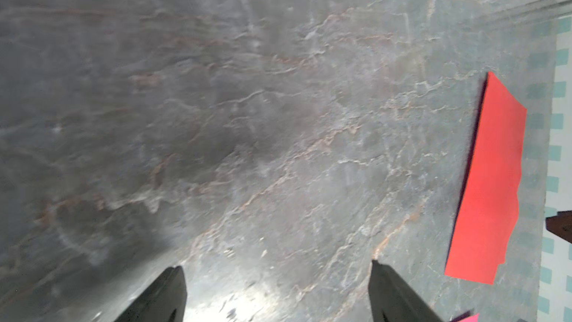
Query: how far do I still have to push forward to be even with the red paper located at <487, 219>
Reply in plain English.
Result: For the fingertips to be even with the red paper located at <487, 219>, the arm must advance 17 cm.
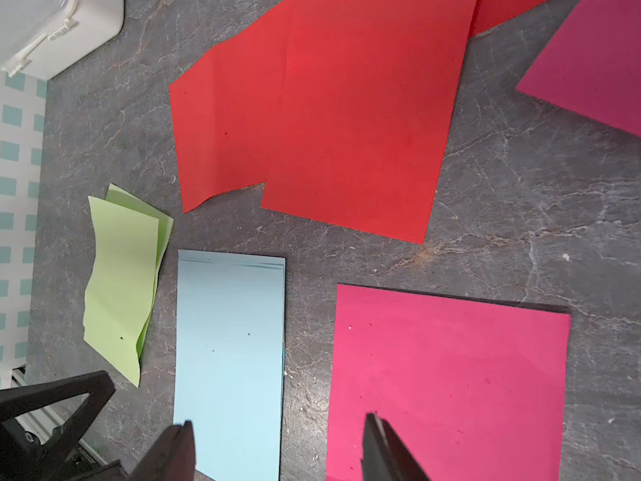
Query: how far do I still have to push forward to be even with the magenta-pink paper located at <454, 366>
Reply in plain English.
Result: For the fingertips to be even with the magenta-pink paper located at <454, 366>, the arm must advance 12 cm.
